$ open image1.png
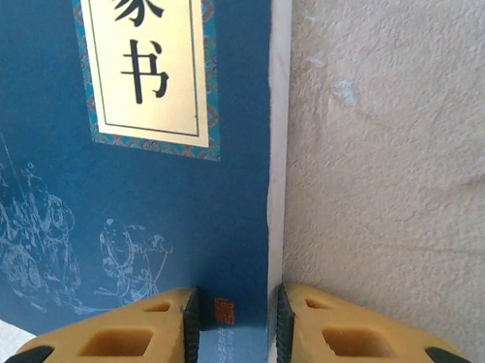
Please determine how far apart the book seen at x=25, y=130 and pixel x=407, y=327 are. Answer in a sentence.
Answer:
My estimate is 101 millimetres.
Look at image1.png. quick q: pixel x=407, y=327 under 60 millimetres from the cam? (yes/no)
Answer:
No.
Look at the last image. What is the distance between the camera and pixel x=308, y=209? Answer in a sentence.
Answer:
It's 84 millimetres away.
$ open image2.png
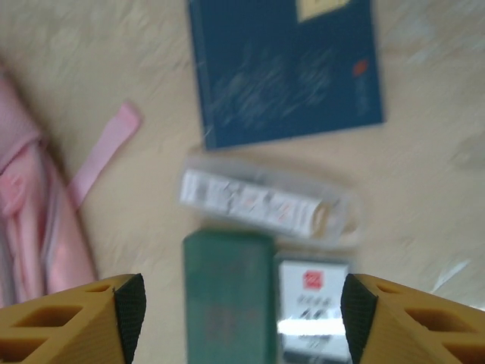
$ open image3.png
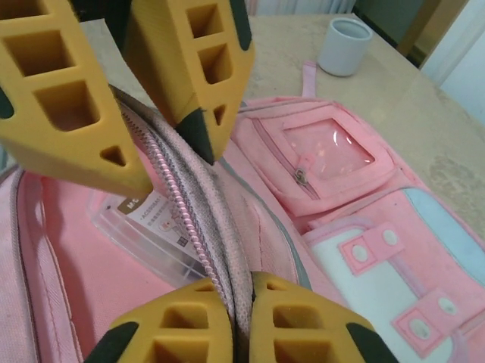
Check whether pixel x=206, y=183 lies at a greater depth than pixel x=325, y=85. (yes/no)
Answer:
No.
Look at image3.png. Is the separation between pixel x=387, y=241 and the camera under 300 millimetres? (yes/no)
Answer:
Yes.
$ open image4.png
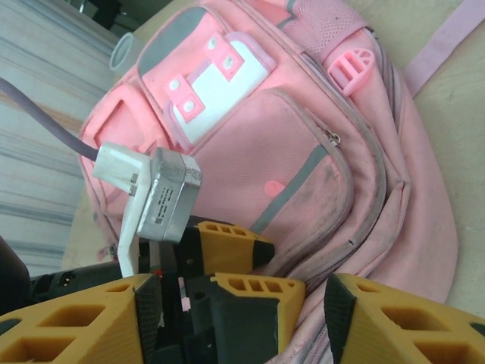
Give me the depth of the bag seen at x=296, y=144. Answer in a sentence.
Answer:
It's 222 millimetres away.
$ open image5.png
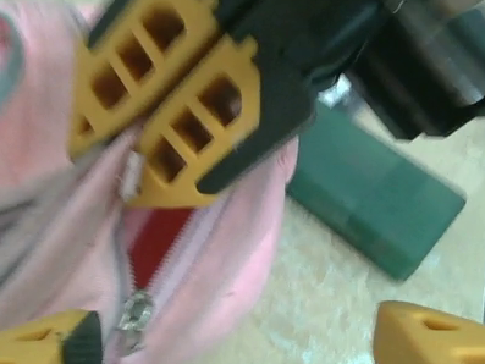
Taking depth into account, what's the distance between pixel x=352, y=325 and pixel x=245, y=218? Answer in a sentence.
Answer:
I'd say 138 millimetres.
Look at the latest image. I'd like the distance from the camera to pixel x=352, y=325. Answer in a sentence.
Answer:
That's 267 millimetres.
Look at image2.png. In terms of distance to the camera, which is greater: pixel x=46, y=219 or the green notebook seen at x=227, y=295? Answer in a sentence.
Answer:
I'd go with pixel x=46, y=219.
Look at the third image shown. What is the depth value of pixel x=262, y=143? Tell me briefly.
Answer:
Depth: 287 millimetres.
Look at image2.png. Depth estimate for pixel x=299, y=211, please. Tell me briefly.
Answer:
Around 199 millimetres.
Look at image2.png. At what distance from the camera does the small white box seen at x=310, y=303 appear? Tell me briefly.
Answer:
209 millimetres from the camera.
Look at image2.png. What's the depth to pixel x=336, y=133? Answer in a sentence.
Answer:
It's roughly 204 millimetres from the lens.
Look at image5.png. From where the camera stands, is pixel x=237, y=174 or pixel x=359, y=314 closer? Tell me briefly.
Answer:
Pixel x=237, y=174, I think.
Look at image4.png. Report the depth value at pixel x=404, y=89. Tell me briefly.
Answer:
Roughly 222 millimetres.
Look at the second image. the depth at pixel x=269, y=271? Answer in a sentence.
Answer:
It's about 214 millimetres away.
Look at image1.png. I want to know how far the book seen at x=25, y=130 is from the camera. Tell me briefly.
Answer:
Maybe 99 millimetres.
